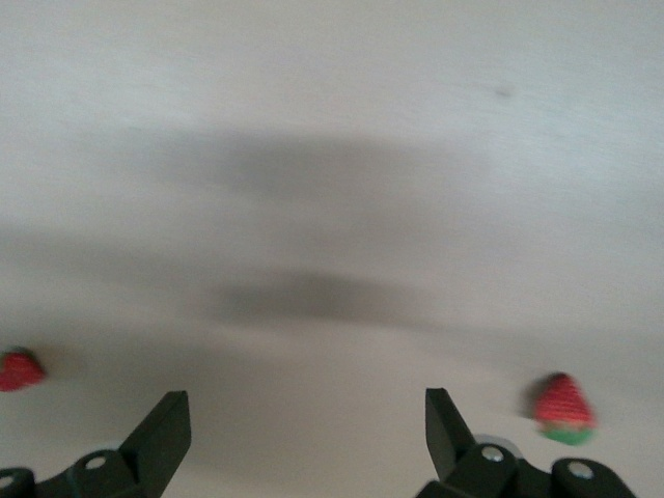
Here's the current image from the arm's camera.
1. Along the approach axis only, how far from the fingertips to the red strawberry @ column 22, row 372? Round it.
About 15 centimetres
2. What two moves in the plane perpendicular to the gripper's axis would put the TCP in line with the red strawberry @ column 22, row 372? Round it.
24 centimetres left and 6 centimetres down
